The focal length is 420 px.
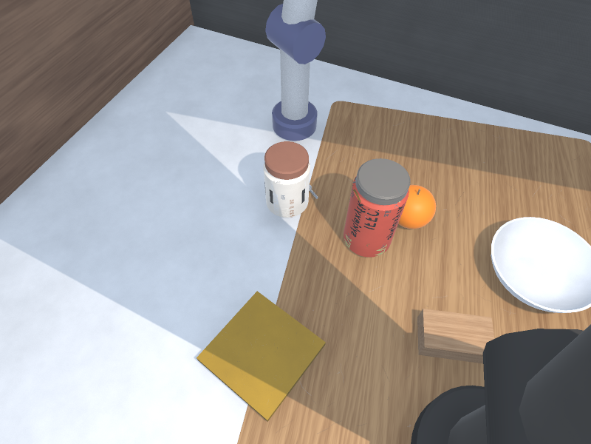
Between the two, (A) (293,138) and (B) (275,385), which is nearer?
(B) (275,385)

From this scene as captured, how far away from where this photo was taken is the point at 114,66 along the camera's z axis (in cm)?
74.2

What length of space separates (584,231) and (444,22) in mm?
402

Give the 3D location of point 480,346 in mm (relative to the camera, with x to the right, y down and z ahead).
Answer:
(213, 143, 483)

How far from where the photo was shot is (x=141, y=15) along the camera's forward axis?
75.9cm

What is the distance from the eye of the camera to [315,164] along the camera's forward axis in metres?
0.68

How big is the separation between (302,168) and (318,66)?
0.37 m

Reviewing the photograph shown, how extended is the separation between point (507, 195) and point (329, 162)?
0.917ft

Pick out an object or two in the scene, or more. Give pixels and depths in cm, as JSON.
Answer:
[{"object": "block", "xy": [453, 335], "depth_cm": 49.0}, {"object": "bowl", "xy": [543, 264], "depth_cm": 57.3}, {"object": "jar", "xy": [375, 206], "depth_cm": 48.6}]

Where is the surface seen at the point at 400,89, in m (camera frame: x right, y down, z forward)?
(0.197, -0.247, 0.786)

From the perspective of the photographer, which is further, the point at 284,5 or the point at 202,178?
the point at 202,178

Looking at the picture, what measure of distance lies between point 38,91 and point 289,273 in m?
0.46

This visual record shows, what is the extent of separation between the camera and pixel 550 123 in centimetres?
76.8

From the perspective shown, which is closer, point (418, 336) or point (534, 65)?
point (418, 336)

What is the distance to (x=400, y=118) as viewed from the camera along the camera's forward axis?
74.2 cm

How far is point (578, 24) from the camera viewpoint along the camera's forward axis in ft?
2.07

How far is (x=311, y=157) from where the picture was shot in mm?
687

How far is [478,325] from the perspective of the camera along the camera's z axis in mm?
497
